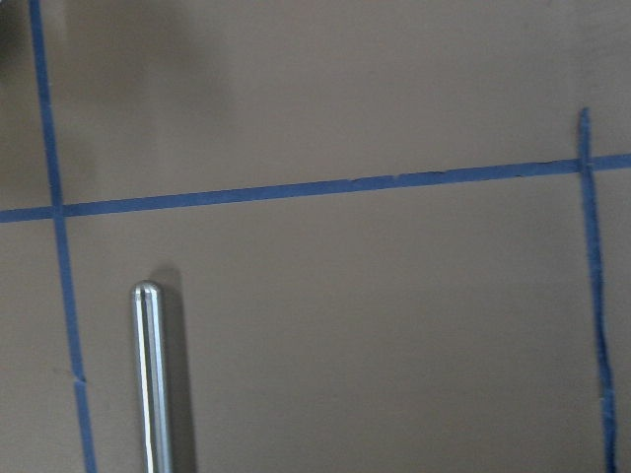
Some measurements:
* **pixel <289, 148> range from camera (centimeters):** 34
* **deeper object, pixel <618, 100> vs pixel <53, 404>:** pixel <53, 404>
* **the steel rod at <153, 374> z distance from camera (centimeters):** 35
* **lens-to-pixel <445, 389> distance (centimeters):** 34
* **distance from camera to pixel <295, 169> (centimeters):** 34
* **sensor-to-pixel <86, 293> distance (centimeters):** 36
